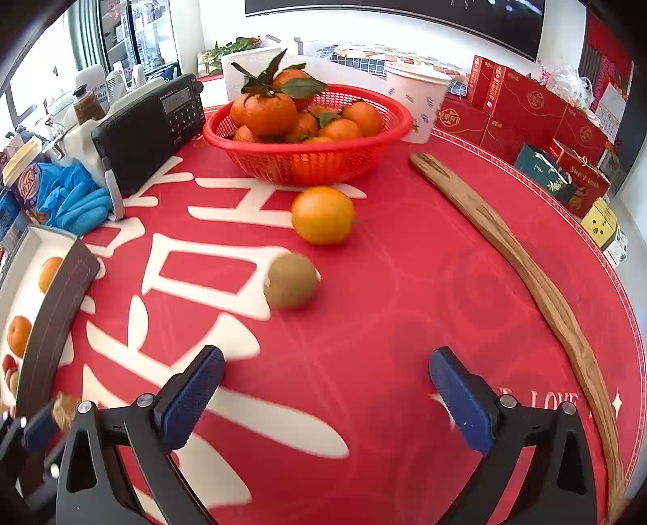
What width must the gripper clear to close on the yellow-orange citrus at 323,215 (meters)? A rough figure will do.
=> 0.04 meters
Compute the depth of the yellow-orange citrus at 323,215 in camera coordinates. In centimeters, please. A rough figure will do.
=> 13 centimeters
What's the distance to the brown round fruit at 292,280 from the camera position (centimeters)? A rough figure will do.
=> 11 centimeters
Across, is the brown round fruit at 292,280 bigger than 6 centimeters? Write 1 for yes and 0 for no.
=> 0
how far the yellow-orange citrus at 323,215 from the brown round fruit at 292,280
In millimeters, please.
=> 40 millimeters
